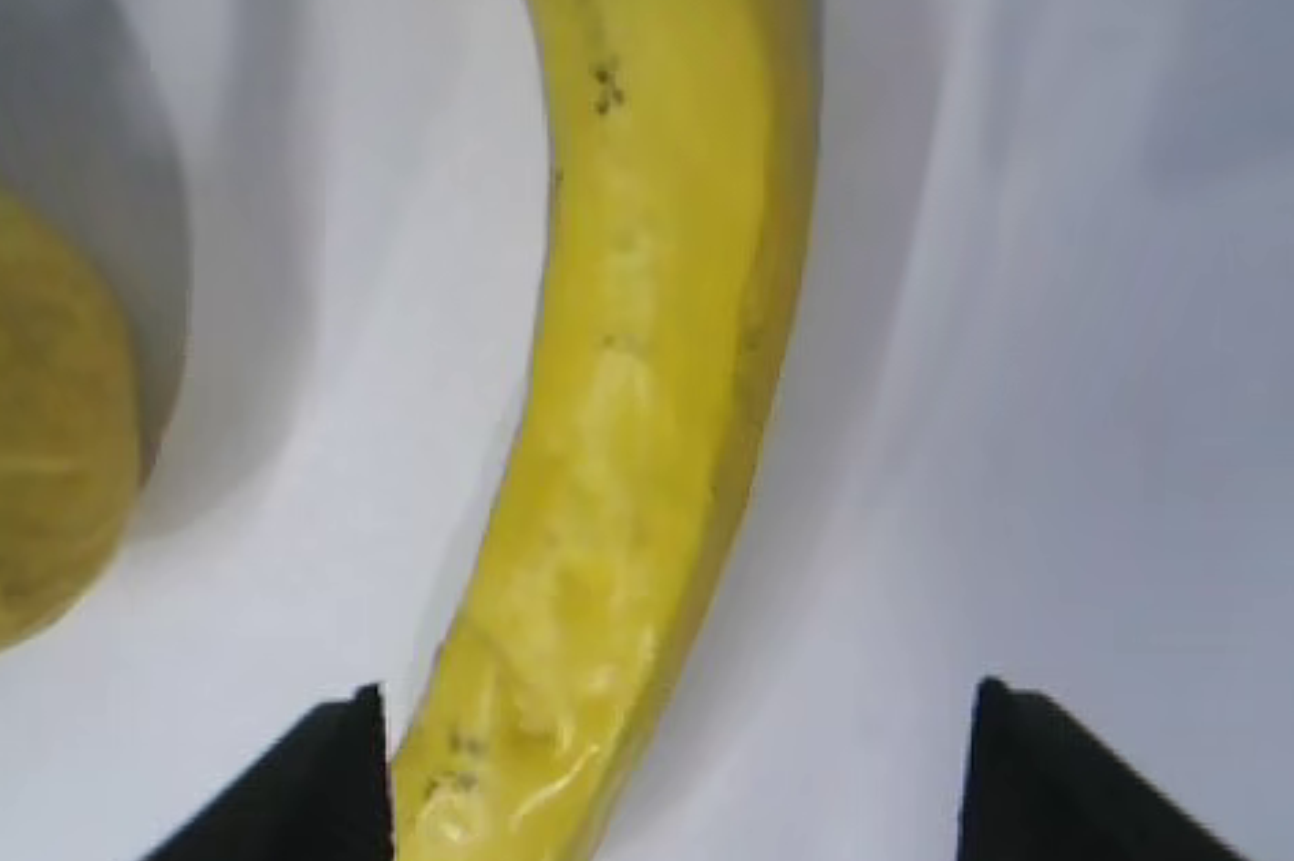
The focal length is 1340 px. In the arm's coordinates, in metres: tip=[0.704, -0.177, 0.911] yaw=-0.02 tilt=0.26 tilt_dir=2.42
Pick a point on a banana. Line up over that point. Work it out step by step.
Banana: pixel (625, 389)
Where the gripper would land: (776, 519)
Offset right in the picture ≈ -0.016 m
Offset up in the picture ≈ 0.027 m
Picture right, in the arm's axes = (cos(yaw), sin(yaw)) = (cos(-0.02), sin(-0.02)) = (1.000, -0.020)
Picture up, in the arm's axes = (-sin(yaw), cos(yaw)) = (0.020, 1.000)
Move = offset right × picture right + offset up × picture up = -0.016 × (1.000, -0.020) + 0.027 × (0.020, 1.000) = (-0.015, 0.027) m
Target = tip + move = (0.704, -0.177) + (-0.015, 0.027) = (0.689, -0.150) m
Distance to move = √((-0.015)² + 0.027²) = 0.031 m
Lined up before the move (within 0.02 m)? 0.031 ≥ 0.02, so no
